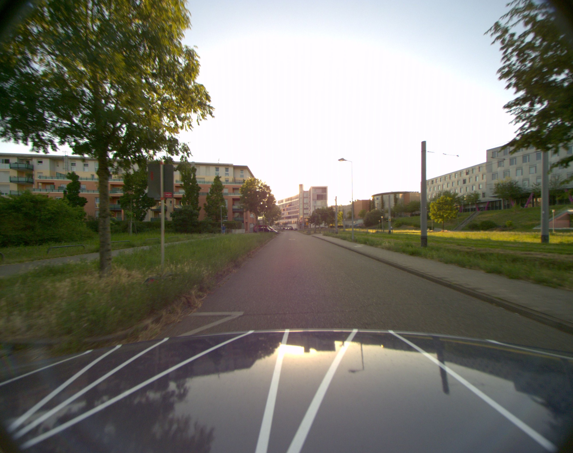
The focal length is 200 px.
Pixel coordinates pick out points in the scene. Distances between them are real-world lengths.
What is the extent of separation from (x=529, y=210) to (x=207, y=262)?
262ft

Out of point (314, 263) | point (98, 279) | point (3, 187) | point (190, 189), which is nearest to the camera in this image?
point (98, 279)

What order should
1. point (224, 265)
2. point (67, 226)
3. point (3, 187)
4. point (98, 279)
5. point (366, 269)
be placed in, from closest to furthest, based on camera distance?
point (98, 279) < point (224, 265) < point (366, 269) < point (67, 226) < point (3, 187)

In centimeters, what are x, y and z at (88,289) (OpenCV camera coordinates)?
(-419, 128, 423)

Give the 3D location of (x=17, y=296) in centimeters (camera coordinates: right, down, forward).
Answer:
(-535, 134, 399)

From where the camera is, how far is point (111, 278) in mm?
5156

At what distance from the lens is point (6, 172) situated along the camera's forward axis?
42.3 meters

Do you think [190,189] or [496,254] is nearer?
[496,254]

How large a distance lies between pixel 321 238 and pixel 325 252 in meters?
12.4

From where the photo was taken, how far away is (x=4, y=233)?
11.6 m

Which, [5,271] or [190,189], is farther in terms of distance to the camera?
[190,189]

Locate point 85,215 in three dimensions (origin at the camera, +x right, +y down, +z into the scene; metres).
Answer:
(-19.62, -1.25, 19.52)

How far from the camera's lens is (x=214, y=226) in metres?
36.0

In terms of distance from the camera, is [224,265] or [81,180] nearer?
[224,265]

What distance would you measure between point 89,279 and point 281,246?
463 inches

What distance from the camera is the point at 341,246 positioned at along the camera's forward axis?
15676mm

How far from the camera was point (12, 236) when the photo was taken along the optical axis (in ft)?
38.8

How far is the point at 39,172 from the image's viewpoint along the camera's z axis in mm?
43299

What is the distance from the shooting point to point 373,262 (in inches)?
367

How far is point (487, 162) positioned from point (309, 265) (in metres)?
94.2

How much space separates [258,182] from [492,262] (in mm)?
25504

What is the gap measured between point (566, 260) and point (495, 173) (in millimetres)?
87119

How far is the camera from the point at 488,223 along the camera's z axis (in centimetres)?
5221
